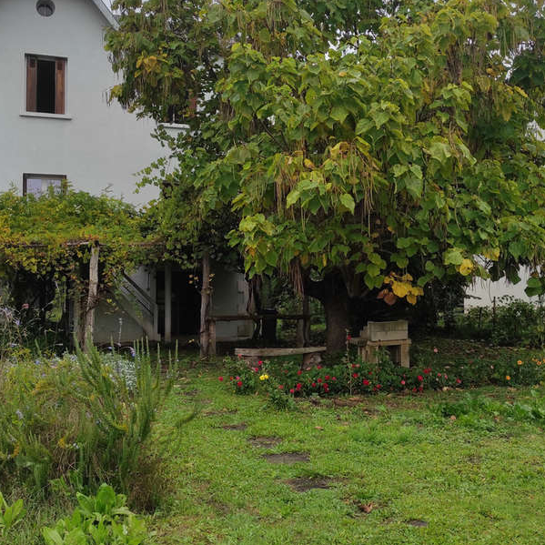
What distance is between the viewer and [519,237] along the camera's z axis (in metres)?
8.09

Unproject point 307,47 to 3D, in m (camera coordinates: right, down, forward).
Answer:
(0.48, -3.06, 8.91)

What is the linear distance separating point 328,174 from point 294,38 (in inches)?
116

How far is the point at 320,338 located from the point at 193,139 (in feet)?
21.0

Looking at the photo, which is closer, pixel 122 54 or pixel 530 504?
pixel 530 504

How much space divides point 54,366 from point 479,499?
137 inches

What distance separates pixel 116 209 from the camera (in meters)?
13.5

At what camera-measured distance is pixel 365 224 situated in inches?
343

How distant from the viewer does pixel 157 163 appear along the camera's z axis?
12.7m

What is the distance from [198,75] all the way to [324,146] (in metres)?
4.27

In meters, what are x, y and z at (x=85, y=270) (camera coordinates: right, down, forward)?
(-3.95, -0.04, 13.96)

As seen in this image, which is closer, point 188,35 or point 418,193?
point 418,193

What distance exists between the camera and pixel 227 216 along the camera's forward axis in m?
11.8

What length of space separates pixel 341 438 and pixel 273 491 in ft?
5.43

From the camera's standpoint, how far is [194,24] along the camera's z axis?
10.9 m

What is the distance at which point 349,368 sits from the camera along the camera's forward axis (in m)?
9.09

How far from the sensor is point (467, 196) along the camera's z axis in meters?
7.90

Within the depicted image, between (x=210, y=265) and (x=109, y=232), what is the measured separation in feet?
9.69

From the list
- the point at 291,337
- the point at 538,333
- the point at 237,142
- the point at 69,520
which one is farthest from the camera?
the point at 291,337

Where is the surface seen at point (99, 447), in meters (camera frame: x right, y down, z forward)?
(-1.22, 1.23, 4.69)

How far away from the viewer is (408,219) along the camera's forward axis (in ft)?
26.4

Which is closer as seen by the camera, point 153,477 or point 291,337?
point 153,477

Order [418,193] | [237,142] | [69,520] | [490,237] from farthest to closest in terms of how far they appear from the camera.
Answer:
[237,142] > [490,237] > [418,193] > [69,520]
